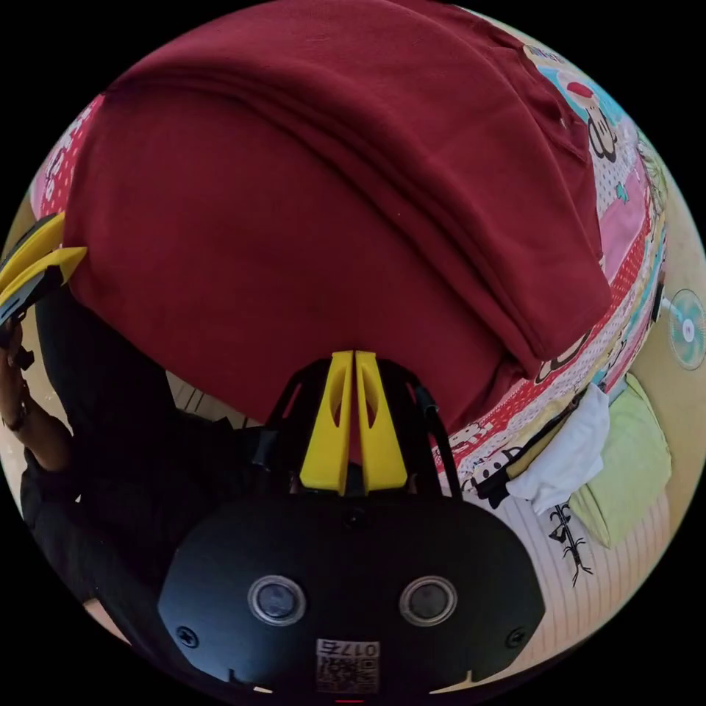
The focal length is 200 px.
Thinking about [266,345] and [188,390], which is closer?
[266,345]

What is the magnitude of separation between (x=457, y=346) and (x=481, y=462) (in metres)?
0.432

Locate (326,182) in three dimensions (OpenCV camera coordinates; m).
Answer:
(-0.014, -0.095, 0.087)

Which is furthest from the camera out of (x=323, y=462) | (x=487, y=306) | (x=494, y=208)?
(x=487, y=306)

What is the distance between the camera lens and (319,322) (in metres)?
0.137

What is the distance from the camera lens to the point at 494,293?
0.126 metres

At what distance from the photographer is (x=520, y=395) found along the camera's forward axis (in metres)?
0.266

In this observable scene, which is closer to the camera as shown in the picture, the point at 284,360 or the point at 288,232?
the point at 288,232

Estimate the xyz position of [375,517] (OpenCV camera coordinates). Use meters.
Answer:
(0.006, 0.041, 0.044)

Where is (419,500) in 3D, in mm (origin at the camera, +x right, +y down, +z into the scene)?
(19, 39, 48)

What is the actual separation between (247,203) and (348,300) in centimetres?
8.6

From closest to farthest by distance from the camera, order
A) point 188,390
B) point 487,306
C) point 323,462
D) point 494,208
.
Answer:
point 323,462
point 494,208
point 487,306
point 188,390

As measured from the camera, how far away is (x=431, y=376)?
0.183 meters

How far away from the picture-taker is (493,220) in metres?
0.095

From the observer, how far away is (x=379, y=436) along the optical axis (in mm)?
73

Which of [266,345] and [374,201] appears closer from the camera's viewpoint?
[374,201]

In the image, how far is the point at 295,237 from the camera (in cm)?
10.2

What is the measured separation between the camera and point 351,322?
0.466 feet

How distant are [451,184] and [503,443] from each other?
561mm

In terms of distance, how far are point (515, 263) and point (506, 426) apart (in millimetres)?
365

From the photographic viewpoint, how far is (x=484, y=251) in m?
0.104

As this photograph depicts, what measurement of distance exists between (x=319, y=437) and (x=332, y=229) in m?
0.108

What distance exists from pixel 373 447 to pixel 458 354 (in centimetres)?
14.2
